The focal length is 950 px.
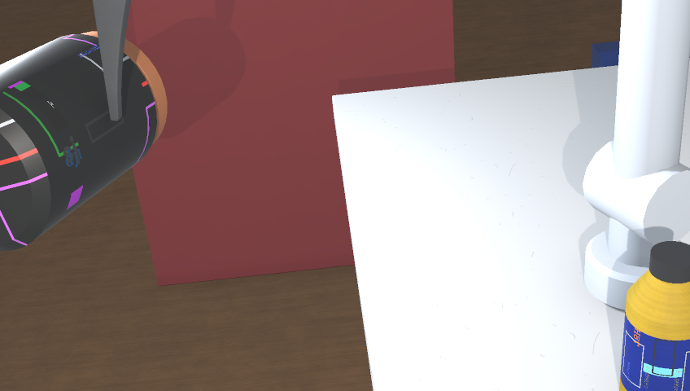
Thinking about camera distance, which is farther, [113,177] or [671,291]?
[671,291]

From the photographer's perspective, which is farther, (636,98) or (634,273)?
(634,273)

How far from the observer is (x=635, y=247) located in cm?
73.9

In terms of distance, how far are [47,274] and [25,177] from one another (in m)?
2.244

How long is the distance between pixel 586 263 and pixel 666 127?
5.56 inches

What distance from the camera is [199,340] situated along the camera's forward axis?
2.257 m

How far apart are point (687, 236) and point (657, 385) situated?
247 mm

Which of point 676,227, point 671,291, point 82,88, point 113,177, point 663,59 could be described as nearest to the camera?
point 82,88

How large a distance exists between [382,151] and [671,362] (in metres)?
0.477

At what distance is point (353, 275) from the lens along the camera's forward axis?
2438 millimetres

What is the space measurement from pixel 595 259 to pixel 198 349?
1.593 metres

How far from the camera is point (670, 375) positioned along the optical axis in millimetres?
624

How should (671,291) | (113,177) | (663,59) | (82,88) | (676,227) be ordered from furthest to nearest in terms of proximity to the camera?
1. (676,227)
2. (663,59)
3. (671,291)
4. (113,177)
5. (82,88)

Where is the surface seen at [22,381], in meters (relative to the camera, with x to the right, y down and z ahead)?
(-0.742, 0.428, 2.177)

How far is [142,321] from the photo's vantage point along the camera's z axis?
2.342 meters

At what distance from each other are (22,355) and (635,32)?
194.0cm

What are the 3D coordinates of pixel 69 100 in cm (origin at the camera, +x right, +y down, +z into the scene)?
(-13.5, -4.6, 46.2)

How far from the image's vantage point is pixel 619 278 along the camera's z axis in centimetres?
74.0

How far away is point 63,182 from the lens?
449 mm

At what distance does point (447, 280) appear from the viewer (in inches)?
31.98

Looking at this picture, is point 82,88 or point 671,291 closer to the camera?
point 82,88

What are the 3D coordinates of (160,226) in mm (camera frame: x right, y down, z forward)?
(-463, 77, 2378)

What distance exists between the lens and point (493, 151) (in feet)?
3.322
